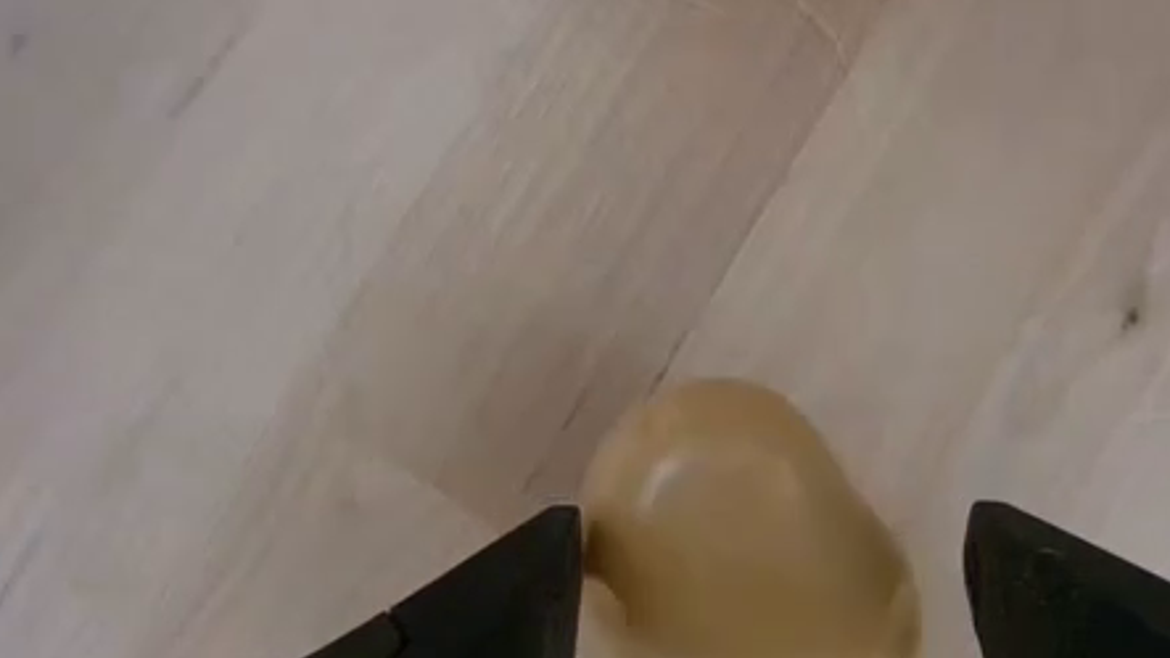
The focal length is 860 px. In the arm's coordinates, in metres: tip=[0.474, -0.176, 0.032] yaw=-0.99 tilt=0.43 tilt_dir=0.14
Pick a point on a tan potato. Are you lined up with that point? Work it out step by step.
Tan potato: at (754, 593)
Spot straight below the gripper: (744, 537)
Offset right in the image ≈ 0.001 m
Offset up in the image ≈ -0.008 m
Image right, in the arm's axes = (cos(yaw), sin(yaw)) = (cos(-0.99), sin(-0.99)) = (0.549, -0.836)
Image up, in the arm's axes = (-sin(yaw), cos(yaw)) = (0.836, 0.549)
Move = offset right * image right + offset up * image up = 0.001 * (0.549, -0.836) + (-0.008) * (0.836, 0.549) = (-0.006, -0.005) m
New position = tip + move = (0.474, -0.176) + (-0.006, -0.005) = (0.468, -0.181) m
Length of the move = sqrt((-0.006)^2 + (-0.005)^2) = 0.008 m
Lined up (within 0.02 m)? 0.008 < 0.02, so yes
